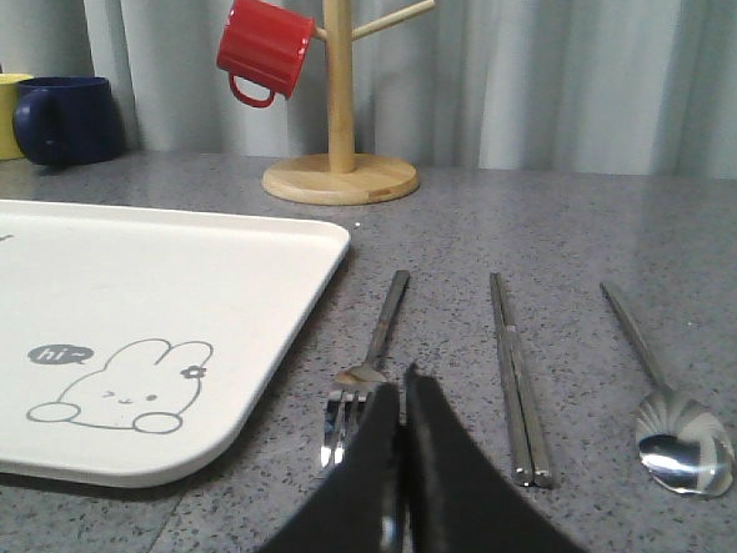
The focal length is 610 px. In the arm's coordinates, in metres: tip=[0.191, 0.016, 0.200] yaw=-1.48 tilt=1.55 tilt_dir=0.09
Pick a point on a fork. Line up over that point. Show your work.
Fork: pixel (354, 383)
Spot straight below the gripper: below the image
Error right in the image ≈ -0.023 m
Error up in the image ≈ 0.128 m
Image right, in the arm's axes = (cos(yaw), sin(yaw)) = (cos(-1.48), sin(-1.48)) = (0.091, -0.996)
Image up, in the arm's axes = (-sin(yaw), cos(yaw)) = (0.996, 0.091)
Move = error right * image right + error up * image up = -0.023 * (0.091, -0.996) + 0.128 * (0.996, 0.091) = (0.125, 0.035) m
Goal = tip + move = (0.191, 0.016) + (0.125, 0.035) = (0.316, 0.051) m
Distance to move = sqrt(0.125^2 + 0.035^2) = 0.130 m
Lined up before the move (within 0.02 m)? 0.130 >= 0.02, so no
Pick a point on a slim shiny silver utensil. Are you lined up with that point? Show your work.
Slim shiny silver utensil: pixel (529, 447)
Spot straight below the gripper: below the image
Error right in the image ≈ 0.049 m
Error up in the image ≈ 0.106 m
Image right, in the arm's axes = (cos(yaw), sin(yaw)) = (cos(-1.48), sin(-1.48)) = (0.091, -0.996)
Image up, in the arm's axes = (-sin(yaw), cos(yaw)) = (0.996, 0.091)
Move = error right * image right + error up * image up = 0.049 * (0.091, -0.996) + 0.106 * (0.996, 0.091) = (0.110, -0.039) m
Goal = tip + move = (0.191, 0.016) + (0.110, -0.039) = (0.301, -0.023) m
Distance to move = sqrt(0.110^2 + (-0.039)^2) = 0.117 m
Lined up (within 0.02 m)? 0.117 >= 0.02, so no
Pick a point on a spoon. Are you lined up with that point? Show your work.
Spoon: pixel (687, 453)
Spot straight below the gripper: below the image
Error right in the image ≈ 0.108 m
Error up in the image ≈ 0.099 m
Image right, in the arm's axes = (cos(yaw), sin(yaw)) = (cos(-1.48), sin(-1.48)) = (0.091, -0.996)
Image up, in the arm's axes = (-sin(yaw), cos(yaw)) = (0.996, 0.091)
Move = error right * image right + error up * image up = 0.108 * (0.091, -0.996) + 0.099 * (0.996, 0.091) = (0.108, -0.099) m
Goal = tip + move = (0.191, 0.016) + (0.108, -0.099) = (0.299, -0.083) m
Distance to move = sqrt(0.108^2 + (-0.099)^2) = 0.147 m
Lined up (within 0.02 m)? 0.147 >= 0.02, so no
